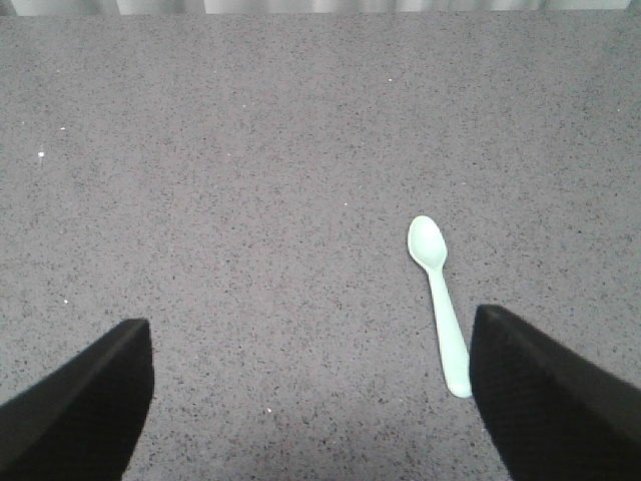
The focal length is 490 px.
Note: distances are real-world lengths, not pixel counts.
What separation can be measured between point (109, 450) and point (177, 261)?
345 millimetres

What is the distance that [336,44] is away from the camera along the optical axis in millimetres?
622

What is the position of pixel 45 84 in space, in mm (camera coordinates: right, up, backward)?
(-305, 155, -576)

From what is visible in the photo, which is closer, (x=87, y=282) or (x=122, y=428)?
(x=122, y=428)

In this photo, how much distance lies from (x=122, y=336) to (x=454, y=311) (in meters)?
0.344

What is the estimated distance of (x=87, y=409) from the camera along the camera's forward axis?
8.9 centimetres

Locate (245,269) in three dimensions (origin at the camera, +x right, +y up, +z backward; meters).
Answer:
(-0.055, -0.043, -0.429)

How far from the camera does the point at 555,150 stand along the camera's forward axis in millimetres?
512

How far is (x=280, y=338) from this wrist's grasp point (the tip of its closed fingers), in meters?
0.280

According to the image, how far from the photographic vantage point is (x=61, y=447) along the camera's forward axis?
7.9cm

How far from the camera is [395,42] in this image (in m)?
0.624

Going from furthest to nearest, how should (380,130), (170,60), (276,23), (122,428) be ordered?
(276,23), (170,60), (380,130), (122,428)

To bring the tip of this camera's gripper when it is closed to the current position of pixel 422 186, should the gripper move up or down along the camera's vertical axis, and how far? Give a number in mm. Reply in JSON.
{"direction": "up", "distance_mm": 62}

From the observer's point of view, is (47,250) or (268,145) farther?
(268,145)

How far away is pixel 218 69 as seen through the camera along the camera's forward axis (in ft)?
1.945

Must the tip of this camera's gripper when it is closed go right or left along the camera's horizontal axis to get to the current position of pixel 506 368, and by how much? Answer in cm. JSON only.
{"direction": "right", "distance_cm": 4.1}

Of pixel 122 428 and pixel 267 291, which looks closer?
pixel 122 428

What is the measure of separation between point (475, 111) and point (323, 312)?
0.295 meters

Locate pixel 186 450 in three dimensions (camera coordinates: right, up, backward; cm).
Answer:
(-8.5, -15.9, -34.3)

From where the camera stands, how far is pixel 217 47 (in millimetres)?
619

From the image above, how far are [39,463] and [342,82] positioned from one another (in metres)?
0.547

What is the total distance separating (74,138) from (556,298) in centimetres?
48.7

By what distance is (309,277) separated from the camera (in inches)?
16.69

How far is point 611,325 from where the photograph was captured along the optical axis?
0.398 m

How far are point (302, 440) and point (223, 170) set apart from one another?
0.265 metres

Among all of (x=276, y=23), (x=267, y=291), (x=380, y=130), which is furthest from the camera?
(x=276, y=23)

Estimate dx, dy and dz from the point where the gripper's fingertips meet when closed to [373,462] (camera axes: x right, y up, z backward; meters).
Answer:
(0.043, -0.135, -0.219)
